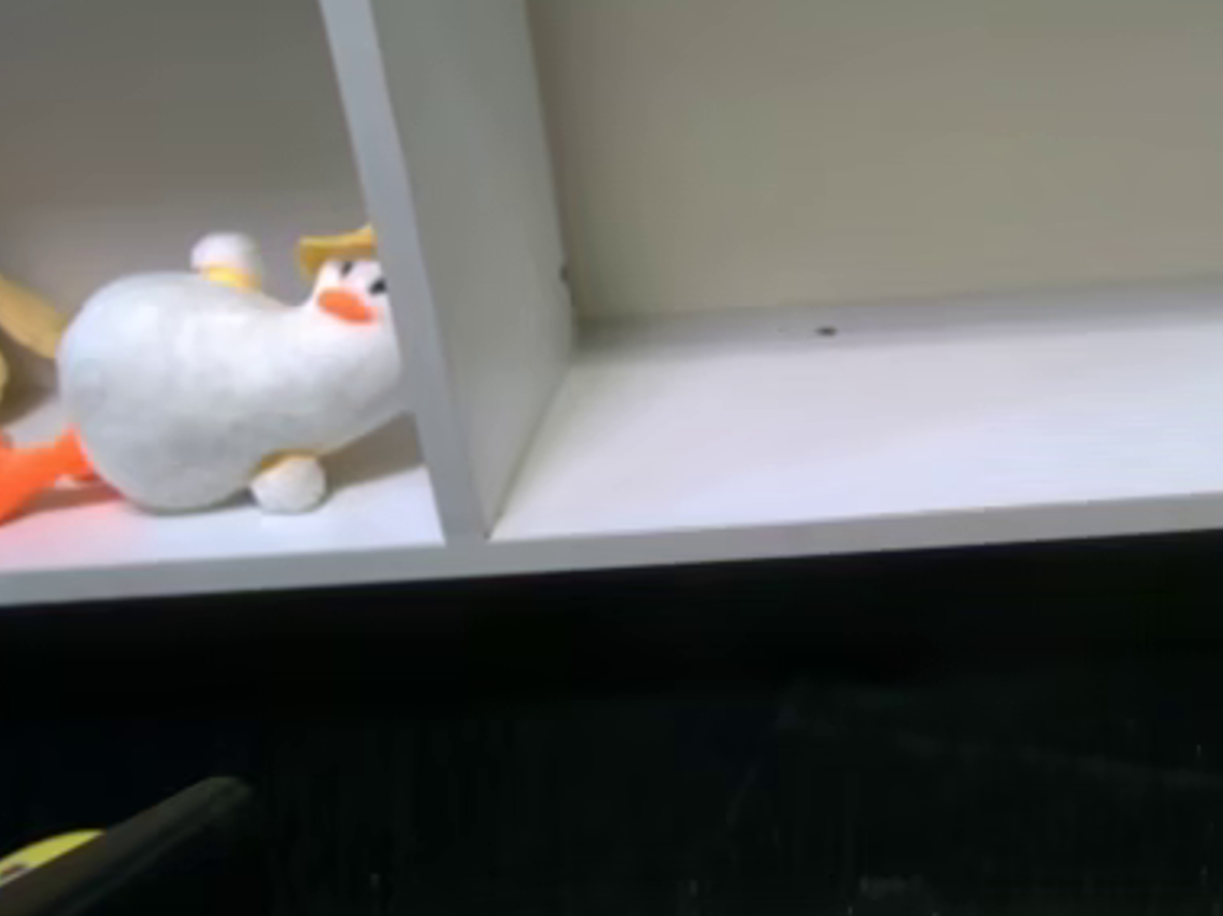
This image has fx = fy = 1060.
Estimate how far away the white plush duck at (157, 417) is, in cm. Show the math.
Actual span ≈ 7.2 cm
Edges: (149, 276), (163, 507)
Apparent span = √((163 - 149)² + (507 - 276)²) = 231 px
Depth = focal length × actual span / apparent span = 1060 × 7.2 / 231 = 33.0 cm
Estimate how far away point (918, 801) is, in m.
0.322
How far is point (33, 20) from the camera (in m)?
0.397
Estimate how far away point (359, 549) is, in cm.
31.8
